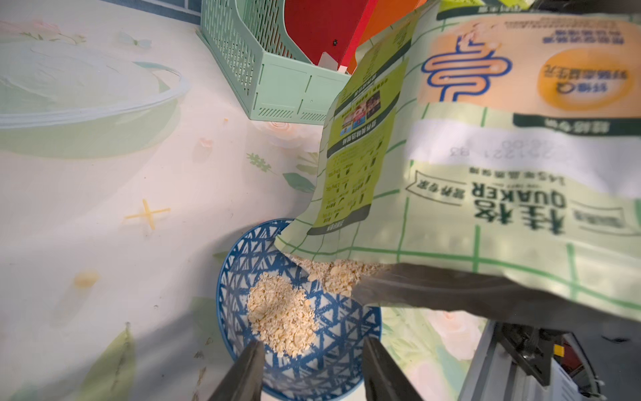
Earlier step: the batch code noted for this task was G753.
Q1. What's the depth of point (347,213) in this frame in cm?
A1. 11.8 cm.

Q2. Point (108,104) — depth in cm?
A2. I'd estimate 25.1 cm.

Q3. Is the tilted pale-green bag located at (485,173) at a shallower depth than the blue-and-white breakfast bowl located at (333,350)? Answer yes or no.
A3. yes

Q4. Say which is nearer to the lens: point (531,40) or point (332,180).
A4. Pretty sure it's point (531,40).

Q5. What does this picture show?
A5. A pale-green Quaker bag is being tipped to pour oat flakes into a blue-patterned bowl on a table with a floral covering.

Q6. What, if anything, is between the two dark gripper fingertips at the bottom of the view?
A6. Nothing is gripped between them

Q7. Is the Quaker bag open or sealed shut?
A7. The Quaker bag is open.

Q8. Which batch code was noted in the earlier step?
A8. The batch code noted was G753.

